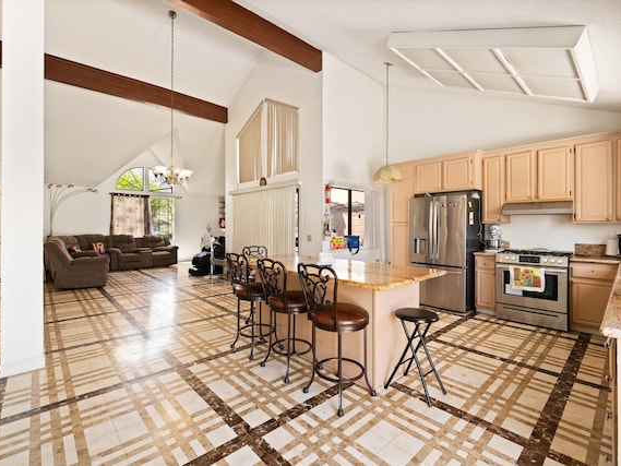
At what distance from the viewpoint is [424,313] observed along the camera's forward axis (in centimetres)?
251

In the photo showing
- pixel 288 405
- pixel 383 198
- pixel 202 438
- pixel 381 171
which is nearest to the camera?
pixel 202 438

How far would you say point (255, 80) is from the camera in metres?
6.93

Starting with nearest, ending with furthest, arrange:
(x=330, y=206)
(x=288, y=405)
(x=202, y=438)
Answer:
(x=202, y=438) < (x=288, y=405) < (x=330, y=206)

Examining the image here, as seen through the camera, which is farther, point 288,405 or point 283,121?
point 283,121

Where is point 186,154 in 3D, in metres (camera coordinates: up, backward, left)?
(2.24, -8.91, 3.56)

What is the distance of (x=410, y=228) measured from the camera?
17.4 ft

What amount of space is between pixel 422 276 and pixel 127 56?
6.82m

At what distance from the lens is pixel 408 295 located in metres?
2.90

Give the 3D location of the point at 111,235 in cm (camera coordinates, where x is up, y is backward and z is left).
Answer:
(-7, -946, 607)

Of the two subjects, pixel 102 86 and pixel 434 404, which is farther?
pixel 102 86

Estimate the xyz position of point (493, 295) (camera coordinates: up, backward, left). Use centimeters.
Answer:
(-90, -464, -264)

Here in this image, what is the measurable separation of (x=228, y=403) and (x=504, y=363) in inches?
102

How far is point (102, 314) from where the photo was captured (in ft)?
14.9

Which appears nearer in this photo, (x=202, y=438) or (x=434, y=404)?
(x=202, y=438)

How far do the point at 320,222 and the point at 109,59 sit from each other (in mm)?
5257

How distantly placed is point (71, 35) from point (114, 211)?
542 centimetres

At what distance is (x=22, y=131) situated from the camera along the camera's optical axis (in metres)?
2.75

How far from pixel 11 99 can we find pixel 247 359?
317 cm

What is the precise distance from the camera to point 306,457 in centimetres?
180

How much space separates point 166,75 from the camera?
675cm

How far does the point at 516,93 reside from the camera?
13.5ft

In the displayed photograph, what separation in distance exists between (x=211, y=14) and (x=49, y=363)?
4.43 m
